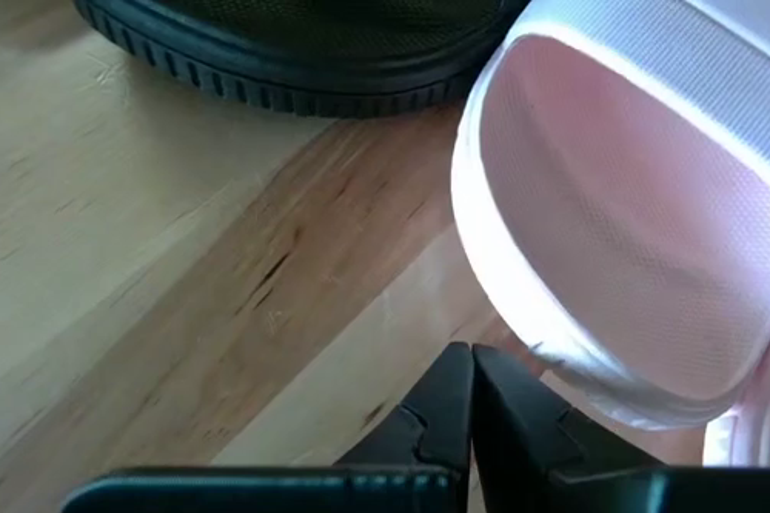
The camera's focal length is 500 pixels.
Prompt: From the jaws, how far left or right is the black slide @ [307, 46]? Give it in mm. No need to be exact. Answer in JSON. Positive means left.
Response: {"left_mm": 39}

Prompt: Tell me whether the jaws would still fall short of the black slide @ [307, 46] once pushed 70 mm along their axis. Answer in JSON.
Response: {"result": false}

